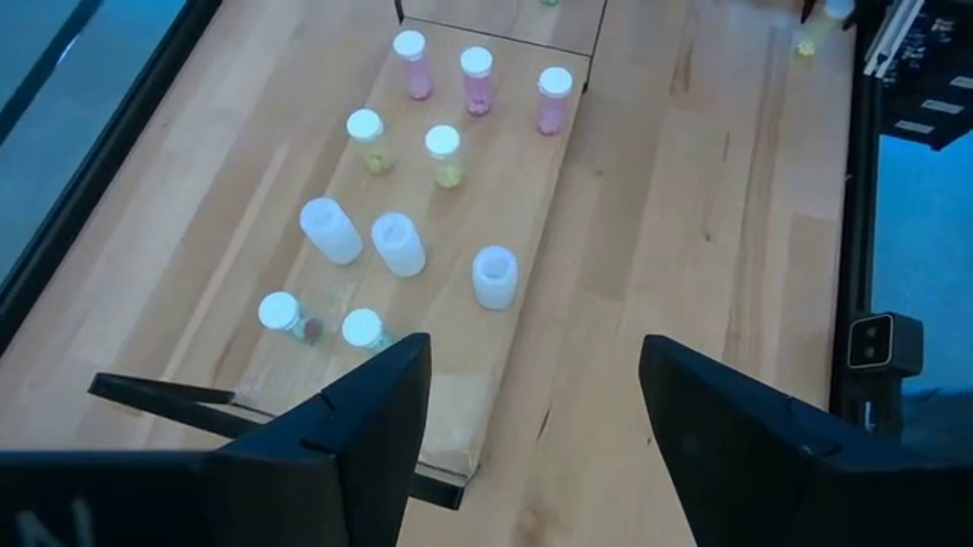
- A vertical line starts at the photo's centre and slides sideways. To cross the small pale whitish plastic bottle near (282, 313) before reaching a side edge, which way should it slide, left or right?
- Left.
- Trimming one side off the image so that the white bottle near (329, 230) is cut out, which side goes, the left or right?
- Left.
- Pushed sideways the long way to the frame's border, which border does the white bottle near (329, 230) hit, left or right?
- Right.
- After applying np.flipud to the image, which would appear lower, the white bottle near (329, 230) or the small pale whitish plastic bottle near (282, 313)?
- The white bottle.
